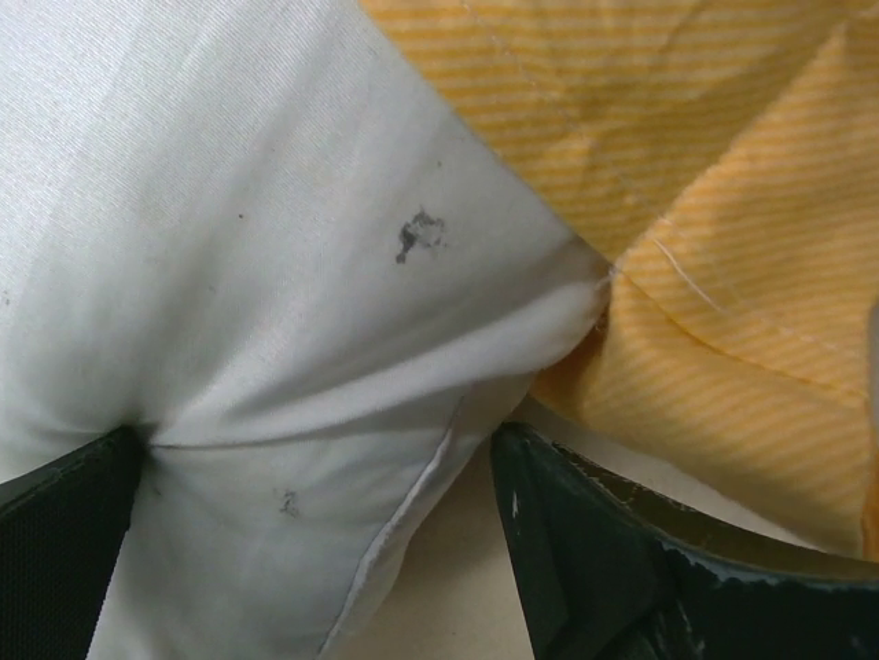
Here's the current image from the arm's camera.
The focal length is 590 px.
the striped cloth at [708, 124] lateral displacement relative to the gripper (cm; positive means right)	+6.6
the striped cloth at [708, 124] forward distance from tips along the gripper's axis (cm)	0.9
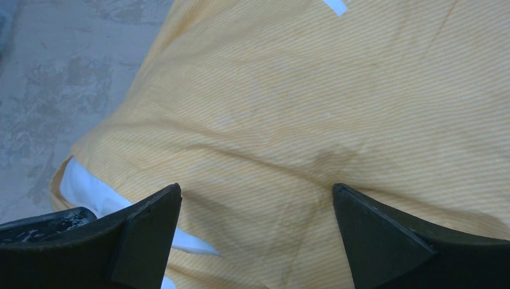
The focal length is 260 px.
the striped cloth at [294, 96] lateral displacement relative to the gripper (cm; use signs: + is right)	+2.4
the striped cloth at [294, 96] forward distance from tips along the gripper's axis (cm)	5.3
